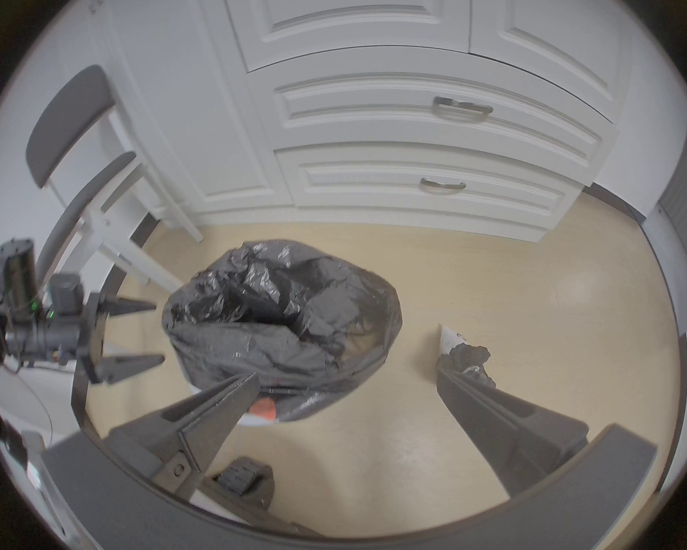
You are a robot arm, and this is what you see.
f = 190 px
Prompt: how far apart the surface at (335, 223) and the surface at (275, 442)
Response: Estimated: 60.2 centimeters.

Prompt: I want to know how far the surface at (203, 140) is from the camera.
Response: About 37.2 centimeters.

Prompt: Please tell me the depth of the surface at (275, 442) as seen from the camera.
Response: Roughly 30.7 centimeters.

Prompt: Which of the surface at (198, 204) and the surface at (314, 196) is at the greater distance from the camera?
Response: That's the surface at (198, 204).

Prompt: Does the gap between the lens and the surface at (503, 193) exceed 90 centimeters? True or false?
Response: False

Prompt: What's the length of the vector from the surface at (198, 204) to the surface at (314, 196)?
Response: 47.4 centimeters

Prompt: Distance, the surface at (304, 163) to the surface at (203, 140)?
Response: I get 29.1 centimeters.

